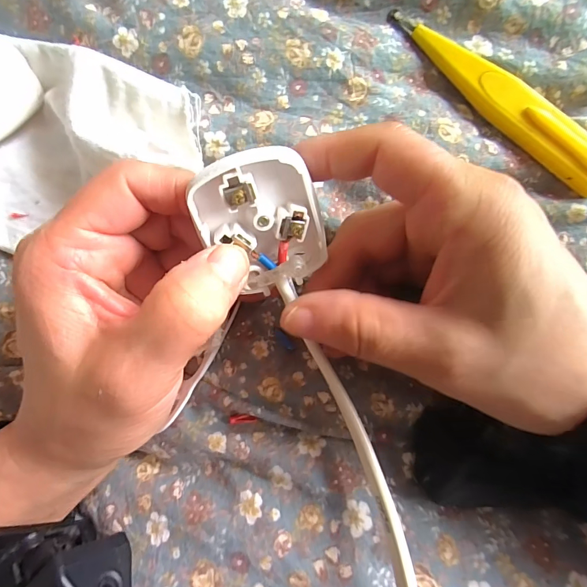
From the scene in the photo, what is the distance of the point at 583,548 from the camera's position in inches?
6.23

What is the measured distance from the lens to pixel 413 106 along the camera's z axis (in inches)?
6.29

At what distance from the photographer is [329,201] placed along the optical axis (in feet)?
0.546

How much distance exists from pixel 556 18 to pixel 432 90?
0.203 ft

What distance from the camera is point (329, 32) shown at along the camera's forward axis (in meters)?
0.159

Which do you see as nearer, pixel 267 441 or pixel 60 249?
pixel 60 249

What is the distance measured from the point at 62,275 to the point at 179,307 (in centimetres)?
4.4

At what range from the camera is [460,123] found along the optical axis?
0.161 meters

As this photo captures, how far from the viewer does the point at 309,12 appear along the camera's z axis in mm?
161

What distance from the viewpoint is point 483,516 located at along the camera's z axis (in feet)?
0.521

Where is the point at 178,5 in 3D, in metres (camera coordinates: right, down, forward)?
(-0.053, -0.133, 0.159)

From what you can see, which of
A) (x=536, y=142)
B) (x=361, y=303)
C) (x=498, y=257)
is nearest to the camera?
(x=498, y=257)

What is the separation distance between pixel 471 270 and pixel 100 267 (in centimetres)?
12.3

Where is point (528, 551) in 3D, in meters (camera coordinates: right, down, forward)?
(0.099, 0.108, 0.155)

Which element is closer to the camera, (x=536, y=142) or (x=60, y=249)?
(x=60, y=249)

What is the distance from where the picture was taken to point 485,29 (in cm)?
16.2

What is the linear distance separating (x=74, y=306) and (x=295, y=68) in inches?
5.38

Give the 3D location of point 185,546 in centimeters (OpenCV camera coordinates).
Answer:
(-4.7, 10.9, 16.4)

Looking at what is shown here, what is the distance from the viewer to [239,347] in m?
0.176

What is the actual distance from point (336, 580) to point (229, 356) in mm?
100

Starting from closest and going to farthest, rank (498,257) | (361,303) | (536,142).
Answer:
1. (498,257)
2. (361,303)
3. (536,142)

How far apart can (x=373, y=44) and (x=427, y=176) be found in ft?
0.313

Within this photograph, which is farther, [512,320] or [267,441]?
[267,441]
